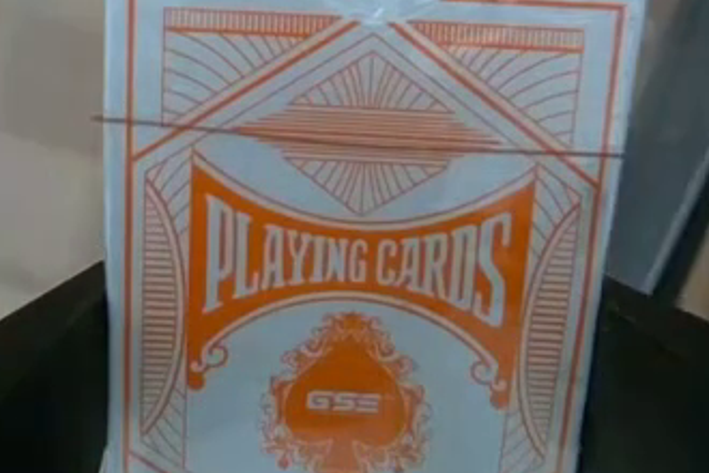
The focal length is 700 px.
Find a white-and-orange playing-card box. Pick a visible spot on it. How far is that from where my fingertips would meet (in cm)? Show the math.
Where the fingertips would meet: pixel (344, 290), depth ≈ 10.9 cm
White-and-orange playing-card box: pixel (368, 115), depth ≈ 8.5 cm
Ahead = object depth − fingertip depth = 8.5 − 10.9 = -2.4 cm
Right of the fingertips ≈ 0.1 cm
Down from the fingertips ≈ -2.5 cm
Total distance = √(ahead² + right² + down²) = √((-2.4)² + 0.1² + (-2.5)²) = 3.5 cm
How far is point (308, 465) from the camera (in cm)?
9.4
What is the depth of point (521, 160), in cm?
8.6
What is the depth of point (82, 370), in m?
0.08
